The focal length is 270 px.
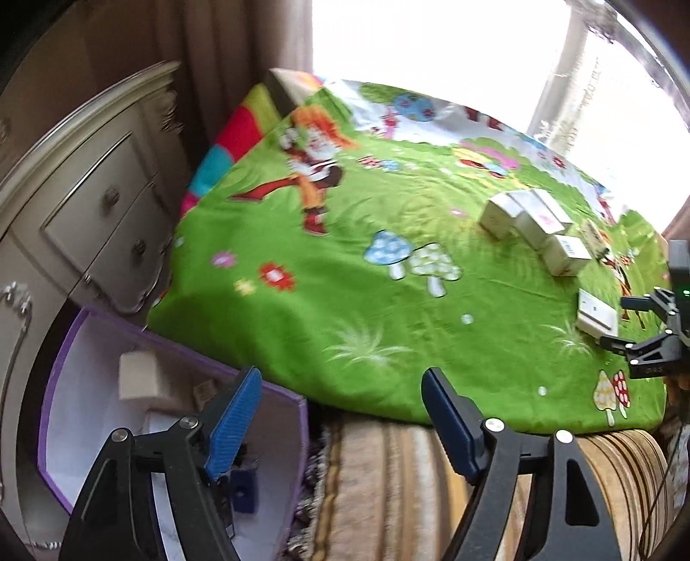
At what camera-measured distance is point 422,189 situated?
1.101 ft

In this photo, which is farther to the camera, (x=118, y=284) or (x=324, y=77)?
(x=324, y=77)

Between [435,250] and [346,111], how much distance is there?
350 mm

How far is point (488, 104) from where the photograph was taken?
1.477ft

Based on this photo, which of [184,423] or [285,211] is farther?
[285,211]

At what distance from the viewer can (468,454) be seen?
0.202ft

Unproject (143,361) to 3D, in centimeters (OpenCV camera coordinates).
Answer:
(-19.2, 6.2, 20.3)

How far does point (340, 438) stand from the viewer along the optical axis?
0.18 meters

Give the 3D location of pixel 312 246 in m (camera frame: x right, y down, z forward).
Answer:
(-0.029, -0.052, 0.263)

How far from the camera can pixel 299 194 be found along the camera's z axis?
0.30 metres

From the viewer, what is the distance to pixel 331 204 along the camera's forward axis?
30.3cm

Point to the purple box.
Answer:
(65, 380)

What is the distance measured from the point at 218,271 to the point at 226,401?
15.5 centimetres

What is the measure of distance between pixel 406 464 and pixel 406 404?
4.9cm

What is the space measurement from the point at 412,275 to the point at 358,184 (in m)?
0.16

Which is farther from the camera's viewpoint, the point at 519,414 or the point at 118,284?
the point at 118,284

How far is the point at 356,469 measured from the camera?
0.15 m

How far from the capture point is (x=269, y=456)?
249mm
